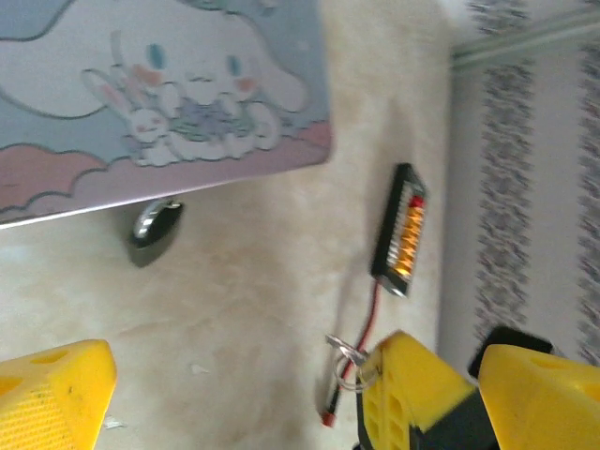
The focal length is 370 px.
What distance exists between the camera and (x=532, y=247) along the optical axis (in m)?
0.558

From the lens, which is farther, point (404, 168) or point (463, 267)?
point (463, 267)

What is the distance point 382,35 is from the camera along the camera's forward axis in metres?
0.411

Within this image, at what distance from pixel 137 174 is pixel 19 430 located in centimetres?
7.6

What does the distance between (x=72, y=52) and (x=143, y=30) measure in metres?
0.026

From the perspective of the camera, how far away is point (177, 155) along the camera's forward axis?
0.129 m

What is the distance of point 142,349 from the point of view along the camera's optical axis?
197mm

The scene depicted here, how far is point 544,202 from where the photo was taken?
0.557 metres

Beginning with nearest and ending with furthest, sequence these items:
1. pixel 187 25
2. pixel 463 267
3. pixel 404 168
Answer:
pixel 187 25, pixel 404 168, pixel 463 267

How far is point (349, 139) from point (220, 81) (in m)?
0.233

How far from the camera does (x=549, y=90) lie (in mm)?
577

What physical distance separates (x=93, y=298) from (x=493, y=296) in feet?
1.905

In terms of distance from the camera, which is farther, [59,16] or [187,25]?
[187,25]

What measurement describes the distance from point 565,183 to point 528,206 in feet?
0.191

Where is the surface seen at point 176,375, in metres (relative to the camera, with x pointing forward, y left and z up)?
(0.214, 0.068, -0.086)

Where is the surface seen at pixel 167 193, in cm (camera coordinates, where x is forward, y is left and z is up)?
(12.7, 4.3, 1.2)

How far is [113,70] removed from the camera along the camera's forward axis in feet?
0.366

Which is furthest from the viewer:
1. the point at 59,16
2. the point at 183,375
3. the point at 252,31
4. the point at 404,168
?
the point at 404,168

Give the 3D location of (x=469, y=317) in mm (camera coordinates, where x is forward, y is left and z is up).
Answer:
(596, -285, -145)

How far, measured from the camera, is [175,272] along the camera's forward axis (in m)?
0.213

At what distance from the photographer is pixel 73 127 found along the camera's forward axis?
4.06 inches

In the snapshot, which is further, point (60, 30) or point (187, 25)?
point (187, 25)

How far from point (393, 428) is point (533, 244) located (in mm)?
504
